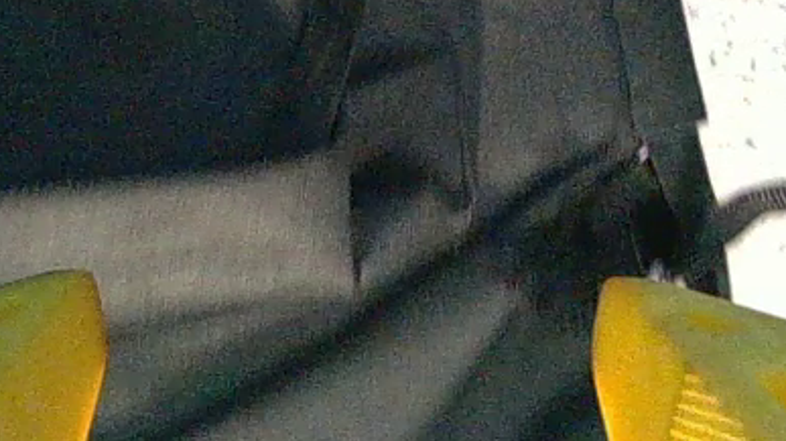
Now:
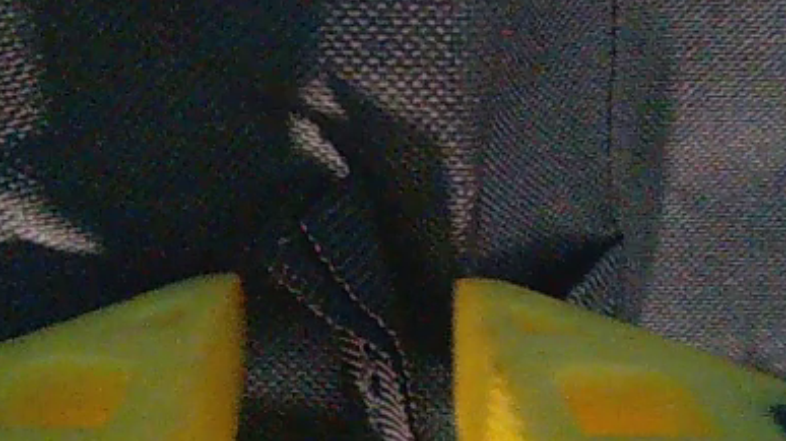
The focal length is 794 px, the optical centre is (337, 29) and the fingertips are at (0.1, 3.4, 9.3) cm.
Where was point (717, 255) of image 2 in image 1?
[526, 49]
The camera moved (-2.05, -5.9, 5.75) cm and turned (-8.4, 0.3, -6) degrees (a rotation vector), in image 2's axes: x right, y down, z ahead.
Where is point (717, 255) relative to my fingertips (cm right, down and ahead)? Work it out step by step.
Same point in image 1: (526, 49)
Lens distortion: small
Corrected for the turn = (526, 49) rotated by (8.4, -0.3, 6) degrees = (526, -48)
Shift in y = -48 − 255 = -303 px
Pixels from centre = -48 − 29 = -77 px
Depth = (focal length × move down − pixels from centre × move ahead) ÷ shift = (794 × (-5.9) − (-77) × 5.75) ÷ (-303) = (-4684.6 − (-442.75)) ÷ (-303) = -4241.85 ÷ (-303) = 14.0 cm
Right of the camera = (x − centre x) × depth ÷ focal length = (717 − 337) × 14.0 ÷ 794 = 6.7 cm
Down from the camera = (y − centre y) × depth ÷ focal length = (255 − 29) × 14.0 ÷ 794 = 4.0 cm
Offset = (right, down, depth) − fingertips = (6.7, 4.0, 14.0) − (0.1, 3.4, 9.3) = (6.6, 0.6, 4.7) cm
Between the fingers? no
